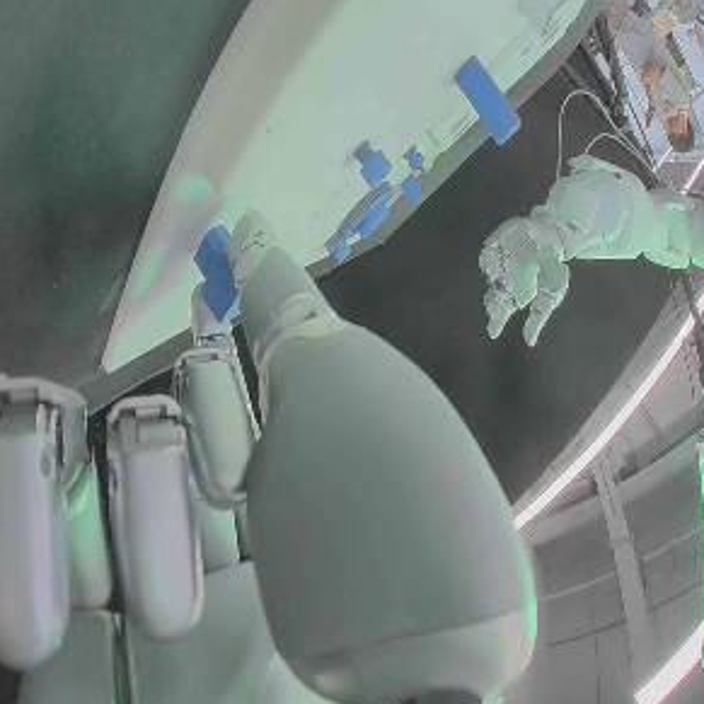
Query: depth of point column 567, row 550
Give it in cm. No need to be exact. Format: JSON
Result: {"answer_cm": 229}
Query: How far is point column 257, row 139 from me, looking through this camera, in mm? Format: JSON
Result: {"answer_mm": 78}
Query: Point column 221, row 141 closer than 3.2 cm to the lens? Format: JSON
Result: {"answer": false}
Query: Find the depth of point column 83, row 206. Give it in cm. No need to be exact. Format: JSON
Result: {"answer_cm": 7}
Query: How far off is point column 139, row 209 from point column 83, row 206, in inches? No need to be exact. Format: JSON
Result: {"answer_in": 1}
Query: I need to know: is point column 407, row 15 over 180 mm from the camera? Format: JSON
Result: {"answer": false}
